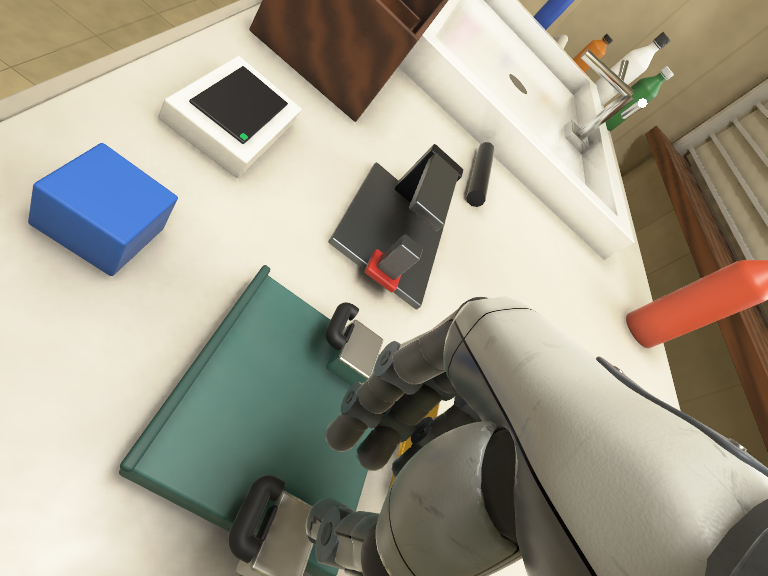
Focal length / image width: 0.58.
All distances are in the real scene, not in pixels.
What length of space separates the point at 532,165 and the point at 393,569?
676mm

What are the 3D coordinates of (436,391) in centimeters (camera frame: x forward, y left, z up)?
(18.9, -2.2, -4.3)

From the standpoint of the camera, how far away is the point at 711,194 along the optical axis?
5.791 feet

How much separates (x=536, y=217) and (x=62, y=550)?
0.648 m

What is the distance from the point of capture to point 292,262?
34.6 centimetres

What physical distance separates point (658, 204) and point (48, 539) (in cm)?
227.5

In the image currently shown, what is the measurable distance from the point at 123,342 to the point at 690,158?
7.810 ft

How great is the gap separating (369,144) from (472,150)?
0.222 meters

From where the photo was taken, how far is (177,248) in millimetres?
293

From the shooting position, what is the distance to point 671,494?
2.56 inches

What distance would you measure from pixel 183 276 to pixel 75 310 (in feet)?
0.204

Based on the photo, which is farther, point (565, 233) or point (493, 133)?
point (565, 233)

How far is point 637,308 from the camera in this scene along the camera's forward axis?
2.462ft

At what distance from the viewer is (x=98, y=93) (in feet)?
1.035

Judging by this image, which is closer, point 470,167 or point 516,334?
point 516,334

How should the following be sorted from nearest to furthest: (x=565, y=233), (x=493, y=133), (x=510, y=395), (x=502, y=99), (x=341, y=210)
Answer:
(x=510, y=395)
(x=341, y=210)
(x=493, y=133)
(x=565, y=233)
(x=502, y=99)

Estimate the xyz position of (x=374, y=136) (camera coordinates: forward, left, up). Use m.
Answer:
(0.512, 0.011, 0.171)

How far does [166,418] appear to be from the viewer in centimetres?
21.8

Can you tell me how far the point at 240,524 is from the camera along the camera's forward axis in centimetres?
19.3

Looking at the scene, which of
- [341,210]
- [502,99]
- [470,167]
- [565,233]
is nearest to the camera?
[341,210]

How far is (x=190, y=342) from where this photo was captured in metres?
0.268

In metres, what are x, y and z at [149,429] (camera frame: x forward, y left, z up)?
(0.212, 0.109, -0.066)

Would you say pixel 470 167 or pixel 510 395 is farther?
pixel 470 167
